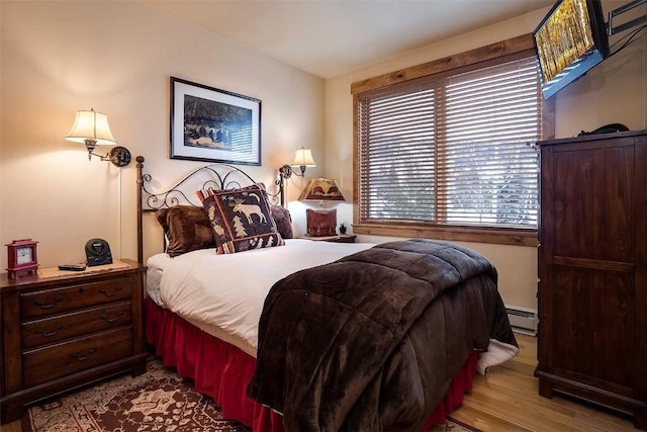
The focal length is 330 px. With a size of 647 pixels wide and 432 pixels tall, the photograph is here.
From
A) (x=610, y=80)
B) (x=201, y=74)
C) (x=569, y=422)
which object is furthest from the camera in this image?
(x=201, y=74)

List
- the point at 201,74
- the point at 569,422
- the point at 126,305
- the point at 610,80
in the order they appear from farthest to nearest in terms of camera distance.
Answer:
the point at 201,74, the point at 610,80, the point at 126,305, the point at 569,422

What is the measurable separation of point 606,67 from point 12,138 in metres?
4.11

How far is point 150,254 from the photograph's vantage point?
2648 mm

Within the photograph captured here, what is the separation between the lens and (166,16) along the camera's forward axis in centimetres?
273

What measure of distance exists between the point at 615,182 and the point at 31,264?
3215mm

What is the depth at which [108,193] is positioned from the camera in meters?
2.42

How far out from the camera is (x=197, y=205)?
2881mm

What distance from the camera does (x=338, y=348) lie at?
3.60 feet

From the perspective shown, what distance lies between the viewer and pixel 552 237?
1.86 m

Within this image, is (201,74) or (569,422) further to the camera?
(201,74)

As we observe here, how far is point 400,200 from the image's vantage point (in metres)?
3.65

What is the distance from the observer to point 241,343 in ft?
5.10

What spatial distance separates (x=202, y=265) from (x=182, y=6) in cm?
213

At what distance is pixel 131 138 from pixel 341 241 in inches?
85.4

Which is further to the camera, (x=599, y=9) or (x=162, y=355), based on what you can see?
(x=162, y=355)

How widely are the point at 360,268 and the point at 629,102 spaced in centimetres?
250

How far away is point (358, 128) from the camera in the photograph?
3.97 metres

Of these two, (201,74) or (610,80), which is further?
(201,74)

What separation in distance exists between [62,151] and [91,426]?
1.71 metres

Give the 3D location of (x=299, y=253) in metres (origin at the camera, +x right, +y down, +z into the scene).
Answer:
(-0.16, 0.25, 2.22)

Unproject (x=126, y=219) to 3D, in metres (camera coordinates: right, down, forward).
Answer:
(-1.52, 0.02, 2.52)

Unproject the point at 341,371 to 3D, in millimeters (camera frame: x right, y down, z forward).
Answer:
(58, 508, 1066)
